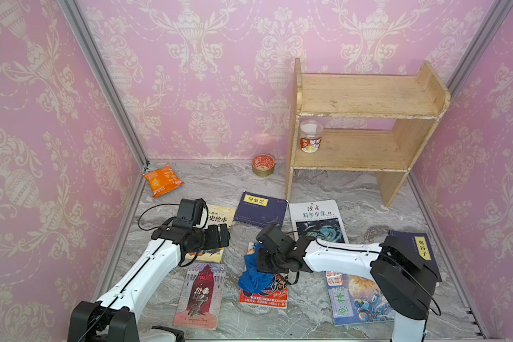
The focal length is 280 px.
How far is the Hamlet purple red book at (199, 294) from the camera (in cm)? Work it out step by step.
Opposite edges: (194, 327), (204, 261)
Real size ≈ 19.7 cm
Size in the image = sqrt((204 - 194)^2 + (327 - 261)^2) = 67 px
Distance = focal length * real size / size in the image = 280 * 19.7 / 67 = 82.3 cm
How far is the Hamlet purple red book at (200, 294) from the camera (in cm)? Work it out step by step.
Opposite edges: (178, 291), (221, 297)
Real size ≈ 13.4 cm
Size in the image = sqrt((221 - 178)^2 + (297 - 291)^2) = 43 px
Distance = focal length * real size / size in the image = 280 * 13.4 / 43 = 87.3 cm
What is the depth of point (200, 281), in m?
0.881
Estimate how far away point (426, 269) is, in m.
0.505
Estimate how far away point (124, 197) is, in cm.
112.3
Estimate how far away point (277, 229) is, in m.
0.718
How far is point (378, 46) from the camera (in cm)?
88.9
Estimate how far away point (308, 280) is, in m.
0.888
